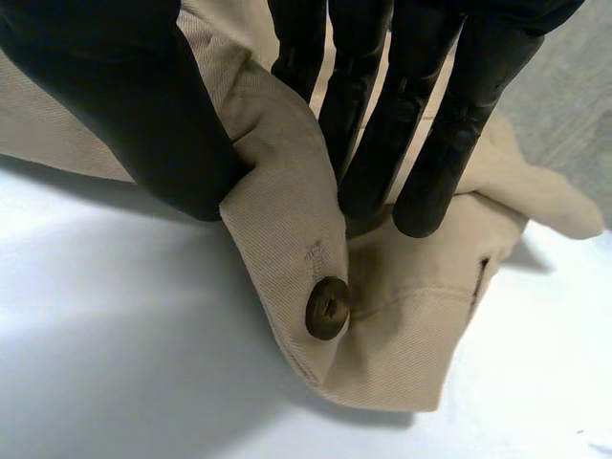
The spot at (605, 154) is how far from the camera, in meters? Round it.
Approx. 0.56 m.

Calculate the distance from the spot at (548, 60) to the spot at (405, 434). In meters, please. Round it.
Approx. 0.69 m.

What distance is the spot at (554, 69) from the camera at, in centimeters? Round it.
Approx. 60 cm.

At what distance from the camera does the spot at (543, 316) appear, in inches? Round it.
Approx. 9 in.

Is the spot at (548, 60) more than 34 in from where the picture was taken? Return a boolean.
False

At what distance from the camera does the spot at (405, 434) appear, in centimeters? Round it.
Approx. 13 cm.

